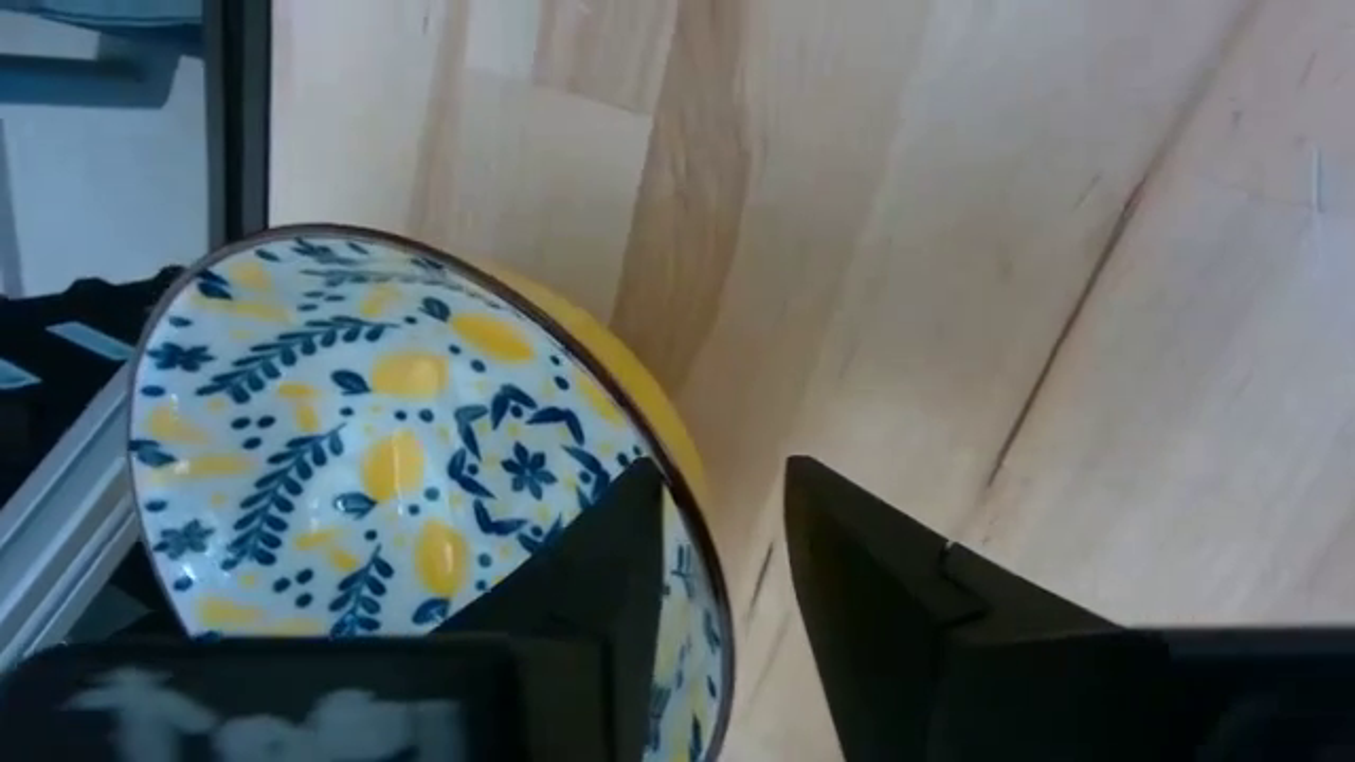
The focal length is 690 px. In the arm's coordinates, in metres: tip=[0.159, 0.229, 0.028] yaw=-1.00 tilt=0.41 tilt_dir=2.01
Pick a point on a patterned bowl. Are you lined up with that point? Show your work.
Patterned bowl: at (392, 411)
Spot straight below the gripper: (795, 420)
Error right in the image ≈ -0.082 m
Error up in the image ≈ -0.001 m
Image right, in the arm's axes = (cos(yaw), sin(yaw)) = (cos(-1.00), sin(-1.00)) = (0.540, -0.841)
Image up, in the arm's axes = (-sin(yaw), cos(yaw)) = (0.841, 0.540)
Move = error right · image right + error up · image up = -0.082 · (0.540, -0.841) + (-0.001) · (0.841, 0.540) = (-0.045, 0.068) m
Goal = tip + move = (0.159, 0.229) + (-0.045, 0.068) = (0.114, 0.297) m
Distance to move = √((-0.045)² + 0.068²) = 0.082 m
Lined up (within 0.02 m)? 0.082 ≥ 0.02, so no
